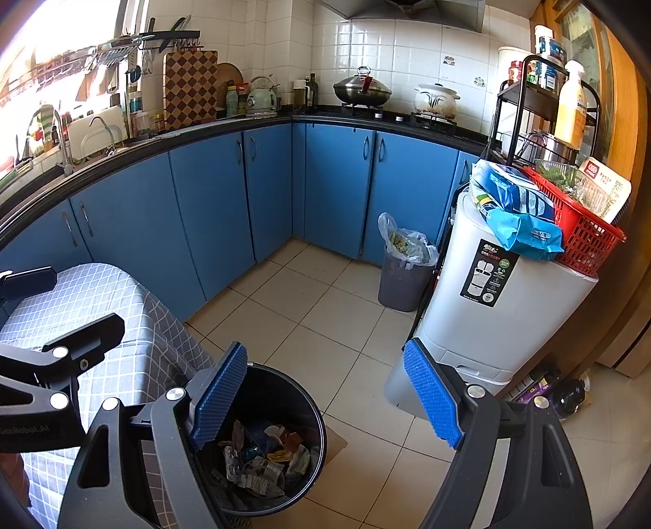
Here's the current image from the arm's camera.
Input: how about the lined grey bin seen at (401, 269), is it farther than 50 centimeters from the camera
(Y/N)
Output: Y
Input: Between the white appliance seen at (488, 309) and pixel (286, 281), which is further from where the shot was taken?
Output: pixel (286, 281)
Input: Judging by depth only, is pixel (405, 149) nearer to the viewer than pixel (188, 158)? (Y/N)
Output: N
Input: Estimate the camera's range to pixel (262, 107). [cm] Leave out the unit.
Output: 117.9
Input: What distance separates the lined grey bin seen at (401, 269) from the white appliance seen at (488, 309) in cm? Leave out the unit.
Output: 58.8
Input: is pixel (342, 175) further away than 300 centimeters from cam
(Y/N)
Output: N
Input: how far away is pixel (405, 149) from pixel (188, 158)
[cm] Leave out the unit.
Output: 87.3
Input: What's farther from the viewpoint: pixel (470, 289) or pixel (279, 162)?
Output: pixel (279, 162)
